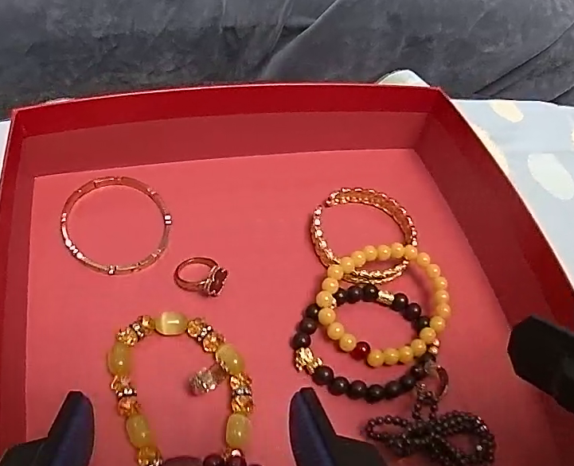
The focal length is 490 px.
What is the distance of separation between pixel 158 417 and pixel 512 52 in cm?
93.4

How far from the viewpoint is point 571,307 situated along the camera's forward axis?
19.6 cm

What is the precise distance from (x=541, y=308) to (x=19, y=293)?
0.242 meters

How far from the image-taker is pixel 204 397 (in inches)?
7.36

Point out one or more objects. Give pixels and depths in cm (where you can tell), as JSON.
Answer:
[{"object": "gold chain cuff", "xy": [362, 231]}, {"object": "small-bead dark strand", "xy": [435, 438]}, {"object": "yellow stone bracelet", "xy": [179, 391]}, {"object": "red tray", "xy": [235, 128], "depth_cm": 26.2}, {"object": "yellow bead bracelet", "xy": [388, 303]}, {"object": "thin gold bangle", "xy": [114, 227]}]

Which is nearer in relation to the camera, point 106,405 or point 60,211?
point 106,405

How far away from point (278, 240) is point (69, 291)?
0.104m

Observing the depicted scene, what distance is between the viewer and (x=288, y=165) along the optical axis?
280mm

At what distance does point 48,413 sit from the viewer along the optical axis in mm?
167

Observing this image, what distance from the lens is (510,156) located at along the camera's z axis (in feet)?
1.119

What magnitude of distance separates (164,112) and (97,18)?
49.1cm

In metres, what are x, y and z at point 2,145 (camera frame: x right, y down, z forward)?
(-0.170, -0.057, 0.259)

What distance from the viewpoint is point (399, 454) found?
18.4cm

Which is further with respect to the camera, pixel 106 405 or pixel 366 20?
pixel 366 20

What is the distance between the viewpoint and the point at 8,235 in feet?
0.593

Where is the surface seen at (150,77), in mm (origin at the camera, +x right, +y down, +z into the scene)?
(-203, -244, 712)

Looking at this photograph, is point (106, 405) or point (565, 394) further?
point (106, 405)

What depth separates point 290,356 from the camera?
0.207 meters
